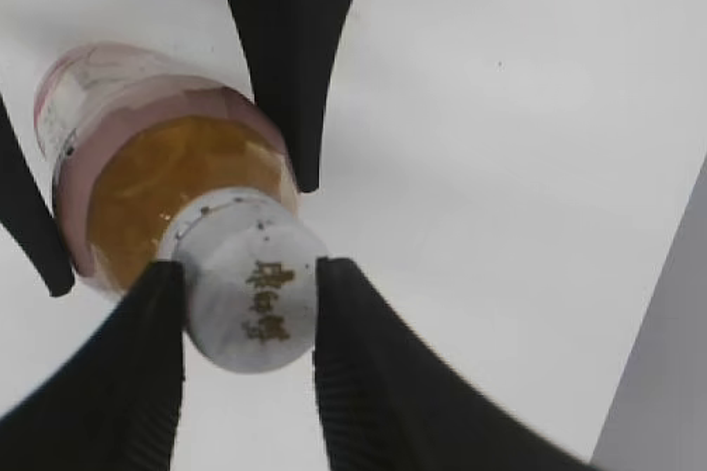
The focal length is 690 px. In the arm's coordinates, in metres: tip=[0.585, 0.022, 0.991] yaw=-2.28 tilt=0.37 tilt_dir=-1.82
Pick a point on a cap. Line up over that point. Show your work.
Cap: at (250, 291)
Spot straight below the gripper: (255, 314)
Gap right in the picture ≈ -0.001 m
Gap up in the picture ≈ 0.004 m
Picture right, in the arm's axes = (cos(yaw), sin(yaw)) = (cos(-2.28), sin(-2.28)) = (-0.651, -0.759)
Picture up, in the arm's axes = (-sin(yaw), cos(yaw)) = (0.759, -0.651)
Move = gap right * picture right + gap up * picture up = -0.001 * (-0.651, -0.759) + 0.004 * (0.759, -0.651) = (0.004, -0.002) m
Target = tip + move = (0.585, 0.022) + (0.004, -0.002) = (0.589, 0.020) m
Length of the move = sqrt(0.004^2 + (-0.002)^2) = 0.004 m
Lined up before moving (within 0.02 m)? 0.004 < 0.02, so yes
